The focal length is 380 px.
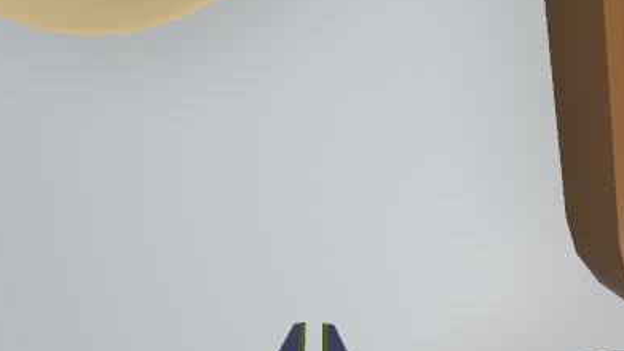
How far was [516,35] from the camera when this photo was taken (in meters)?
0.14

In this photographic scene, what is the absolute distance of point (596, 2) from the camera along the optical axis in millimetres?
110

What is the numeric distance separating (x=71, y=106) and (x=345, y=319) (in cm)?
14.7

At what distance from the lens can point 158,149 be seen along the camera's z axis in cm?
15.5

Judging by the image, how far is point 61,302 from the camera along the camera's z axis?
173 millimetres

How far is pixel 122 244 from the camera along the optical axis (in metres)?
0.17

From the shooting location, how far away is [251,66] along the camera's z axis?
0.15m

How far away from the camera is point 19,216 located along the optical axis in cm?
16.6

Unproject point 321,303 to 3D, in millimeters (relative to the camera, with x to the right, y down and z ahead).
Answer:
(4, 58, 163)

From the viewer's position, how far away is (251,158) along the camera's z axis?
0.502 feet

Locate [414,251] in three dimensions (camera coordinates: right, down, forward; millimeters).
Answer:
(42, 32, 155)

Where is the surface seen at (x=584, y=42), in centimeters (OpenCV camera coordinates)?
(8.2, -4.0, 11.8)

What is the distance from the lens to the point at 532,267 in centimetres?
15.3
